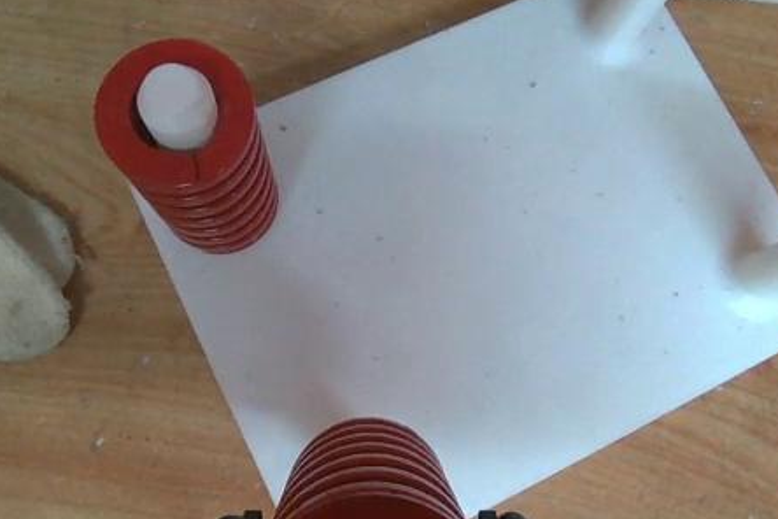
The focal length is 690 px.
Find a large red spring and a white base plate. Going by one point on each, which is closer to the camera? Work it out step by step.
Large red spring: at (212, 193), depth ≈ 13.7 cm
White base plate: at (517, 218), depth ≈ 18.2 cm
Depths: 13.7 < 18.2
Answer: large red spring
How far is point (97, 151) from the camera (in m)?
0.194
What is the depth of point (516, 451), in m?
0.172
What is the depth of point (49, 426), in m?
0.180
